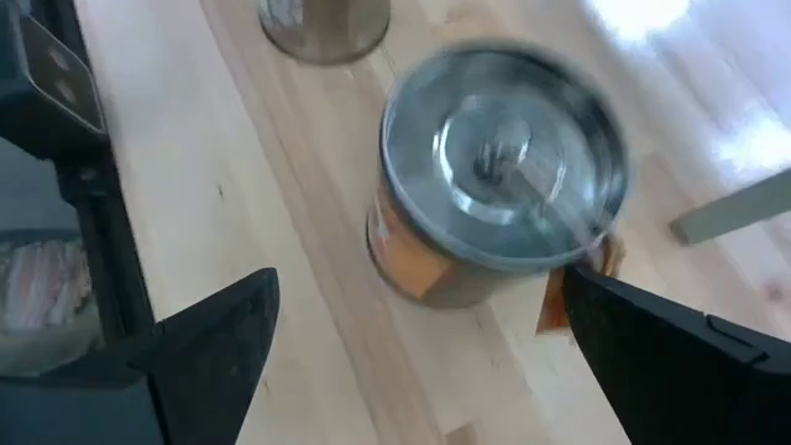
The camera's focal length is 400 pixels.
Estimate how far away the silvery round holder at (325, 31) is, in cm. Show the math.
Physical span: about 6.8 cm
Edge pixels: (265, 32), (384, 32)
Span in pixels = 384 - 265 = 119 px
Distance from the camera = focal length * physical span / span in pixels = 400 * 6.8 / 119 = 22.9 cm
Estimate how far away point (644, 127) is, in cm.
23.6
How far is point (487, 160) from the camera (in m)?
0.112
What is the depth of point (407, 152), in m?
0.111
